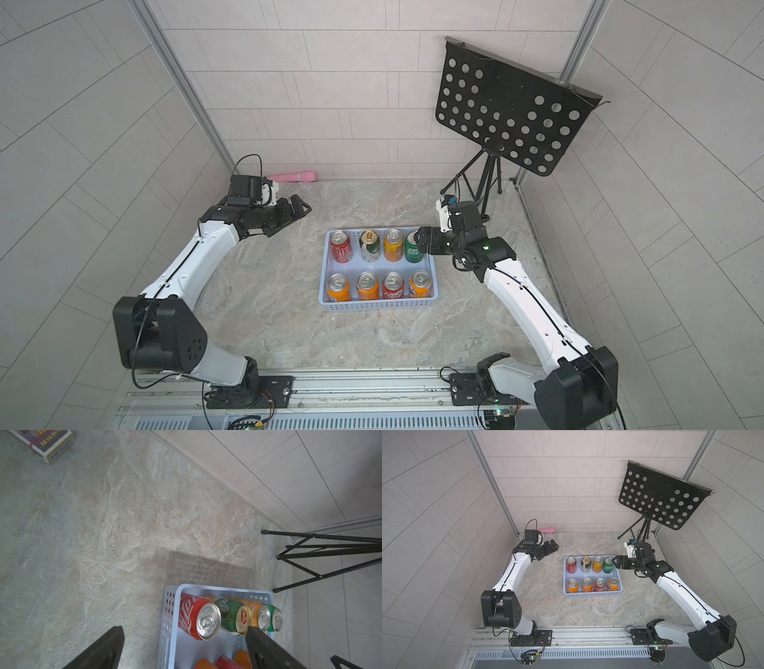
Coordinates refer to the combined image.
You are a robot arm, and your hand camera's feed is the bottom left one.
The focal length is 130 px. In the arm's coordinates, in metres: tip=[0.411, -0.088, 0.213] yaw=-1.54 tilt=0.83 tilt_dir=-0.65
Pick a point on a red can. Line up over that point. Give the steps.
Red can: at (192, 614)
Spot straight below the gripper: (127, 596)
Offset right in the image ≈ 0.074 m
Offset up in the image ≈ -0.020 m
Image right, in the arm's axes = (cos(yaw), sin(yaw)) = (cos(-1.54), sin(-1.54)) = (0.031, -1.000)
Image up, in the arm's axes = (-sin(yaw), cos(yaw)) = (1.000, 0.031)
Move = offset right * image right + offset up * image up = 0.074 * (0.031, -1.000) + (-0.020) * (1.000, 0.031) = (-0.018, -0.075) m
New position = tip + move = (0.411, -0.088) + (-0.018, -0.075) = (0.393, -0.163) m
Distance to move = sqrt((-0.018)^2 + (-0.075)^2) = 0.077 m
Lined up before the move (within 0.02 m)? 0.077 >= 0.02, so no
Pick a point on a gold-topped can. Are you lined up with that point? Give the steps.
Gold-topped can: at (227, 614)
Spot straight below the gripper: (127, 596)
Offset right in the image ≈ 0.165 m
Offset up in the image ≈ -0.035 m
Image right, in the arm's axes = (cos(yaw), sin(yaw)) = (cos(-1.54), sin(-1.54)) = (0.031, -1.000)
Image up, in the arm's axes = (-sin(yaw), cos(yaw)) = (1.000, 0.031)
Move = offset right * image right + offset up * image up = 0.165 * (0.031, -1.000) + (-0.035) * (1.000, 0.031) = (-0.030, -0.166) m
New position = tip + move = (0.411, -0.088) + (-0.030, -0.166) = (0.381, -0.254) m
Distance to move = sqrt((-0.030)^2 + (-0.166)^2) = 0.169 m
Lined up (within 0.02 m)? 0.169 >= 0.02, so no
